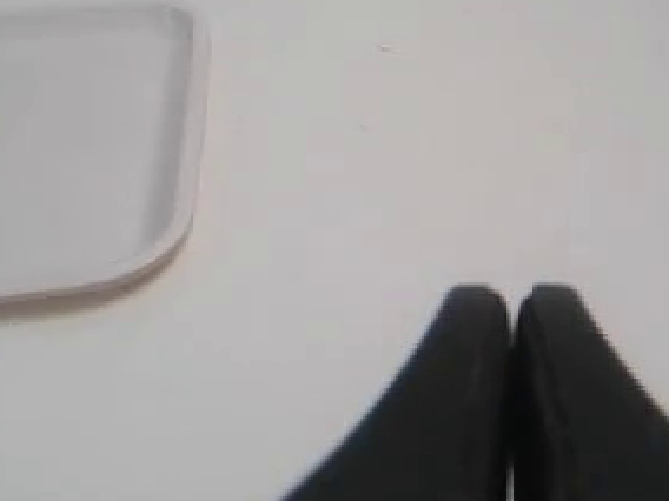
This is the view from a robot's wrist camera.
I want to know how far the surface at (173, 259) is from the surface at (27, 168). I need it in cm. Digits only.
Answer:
8.6
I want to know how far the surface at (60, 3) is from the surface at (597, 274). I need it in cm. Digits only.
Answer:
29.7
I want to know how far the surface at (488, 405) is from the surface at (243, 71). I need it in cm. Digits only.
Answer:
43.2
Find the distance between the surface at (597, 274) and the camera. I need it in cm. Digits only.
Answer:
39.3
